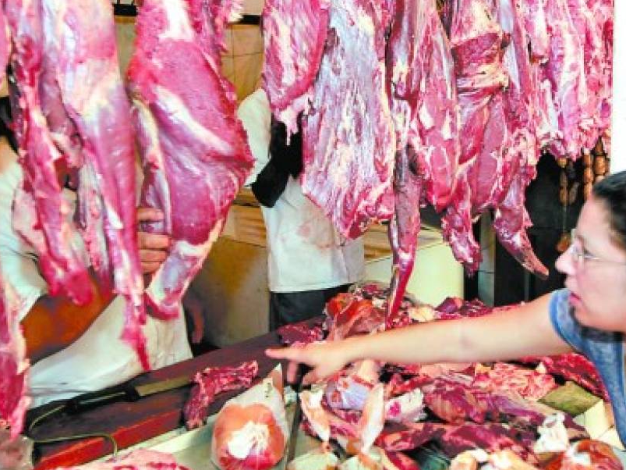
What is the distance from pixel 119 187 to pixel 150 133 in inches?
8.0

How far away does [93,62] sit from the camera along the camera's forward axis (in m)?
1.73

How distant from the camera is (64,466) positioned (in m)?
2.19

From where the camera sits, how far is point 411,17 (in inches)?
97.9

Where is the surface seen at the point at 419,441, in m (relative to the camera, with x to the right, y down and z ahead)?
(0.34, 0.66, 2.20)

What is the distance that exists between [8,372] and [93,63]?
768mm

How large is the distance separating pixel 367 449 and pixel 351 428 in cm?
17

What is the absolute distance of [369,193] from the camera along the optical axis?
237 centimetres

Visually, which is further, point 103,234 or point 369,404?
point 369,404

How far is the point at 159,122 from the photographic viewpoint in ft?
6.25

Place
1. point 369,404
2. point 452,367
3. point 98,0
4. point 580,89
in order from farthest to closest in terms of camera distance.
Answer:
point 580,89 → point 452,367 → point 369,404 → point 98,0

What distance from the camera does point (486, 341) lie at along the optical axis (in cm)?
220

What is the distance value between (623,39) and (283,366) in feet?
5.67

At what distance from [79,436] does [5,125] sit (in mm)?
1060

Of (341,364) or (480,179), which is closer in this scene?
(341,364)

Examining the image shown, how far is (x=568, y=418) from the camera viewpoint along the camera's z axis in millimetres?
2388

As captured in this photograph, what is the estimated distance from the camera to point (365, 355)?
231 cm

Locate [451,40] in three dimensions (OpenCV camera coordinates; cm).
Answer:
(54, -76, 270)

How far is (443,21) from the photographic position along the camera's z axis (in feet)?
9.10

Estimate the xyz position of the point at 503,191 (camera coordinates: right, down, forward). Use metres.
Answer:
(0.84, -0.19, 3.00)

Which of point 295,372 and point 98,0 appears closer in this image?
point 98,0

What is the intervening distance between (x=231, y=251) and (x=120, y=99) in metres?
4.31

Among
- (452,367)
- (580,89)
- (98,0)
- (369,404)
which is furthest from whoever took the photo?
(580,89)
